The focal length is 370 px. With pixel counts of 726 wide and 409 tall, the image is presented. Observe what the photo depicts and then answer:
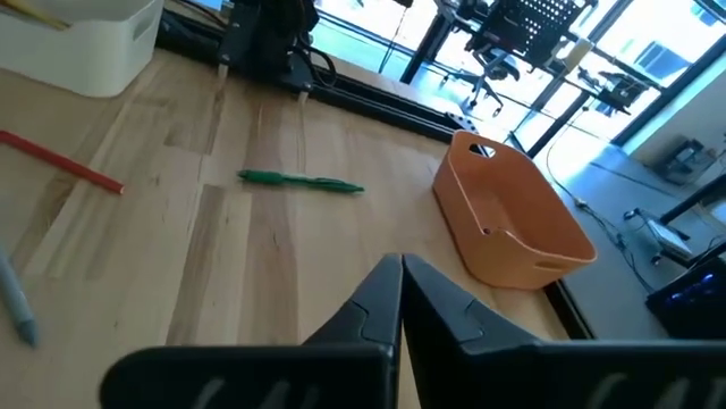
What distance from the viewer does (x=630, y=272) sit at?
2616 millimetres

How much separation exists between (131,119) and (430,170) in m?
0.37

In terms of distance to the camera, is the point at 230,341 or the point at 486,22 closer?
the point at 230,341

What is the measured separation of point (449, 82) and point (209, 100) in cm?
356.5

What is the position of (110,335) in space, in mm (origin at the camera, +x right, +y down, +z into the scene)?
(-157, 78, 220)

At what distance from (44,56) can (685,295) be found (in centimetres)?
302.1

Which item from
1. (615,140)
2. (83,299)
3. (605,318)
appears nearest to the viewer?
(83,299)

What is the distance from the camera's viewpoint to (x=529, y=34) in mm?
2156

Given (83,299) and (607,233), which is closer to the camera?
(83,299)

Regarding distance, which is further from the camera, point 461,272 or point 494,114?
point 494,114

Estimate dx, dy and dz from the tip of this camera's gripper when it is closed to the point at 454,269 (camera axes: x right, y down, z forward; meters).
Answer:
(0.083, 0.052, 0.300)

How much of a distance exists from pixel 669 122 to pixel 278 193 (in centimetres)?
558.6

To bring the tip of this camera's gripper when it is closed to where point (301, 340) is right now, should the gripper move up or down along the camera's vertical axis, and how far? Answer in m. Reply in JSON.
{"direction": "down", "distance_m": 0.082}

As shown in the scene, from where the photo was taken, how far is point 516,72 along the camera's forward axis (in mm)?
3468

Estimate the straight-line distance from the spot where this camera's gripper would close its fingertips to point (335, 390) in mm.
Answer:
75

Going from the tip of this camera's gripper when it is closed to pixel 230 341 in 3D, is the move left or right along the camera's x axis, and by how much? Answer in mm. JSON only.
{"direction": "left", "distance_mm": 106}

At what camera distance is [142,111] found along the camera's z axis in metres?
0.36

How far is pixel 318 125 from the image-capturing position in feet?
1.60

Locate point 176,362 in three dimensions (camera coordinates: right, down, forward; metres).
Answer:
(-0.019, 0.015, 0.035)

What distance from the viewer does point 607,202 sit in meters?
3.38

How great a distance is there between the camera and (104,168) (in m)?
0.30

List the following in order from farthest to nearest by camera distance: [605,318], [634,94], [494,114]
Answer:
[494,114] > [634,94] > [605,318]

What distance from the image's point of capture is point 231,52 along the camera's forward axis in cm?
46.6

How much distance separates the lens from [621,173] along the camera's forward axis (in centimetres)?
424.1

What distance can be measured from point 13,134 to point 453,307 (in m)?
0.36

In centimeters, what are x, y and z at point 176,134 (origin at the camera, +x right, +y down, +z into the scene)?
(-19.1, -7.0, 36.1)

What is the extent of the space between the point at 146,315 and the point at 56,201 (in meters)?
0.11
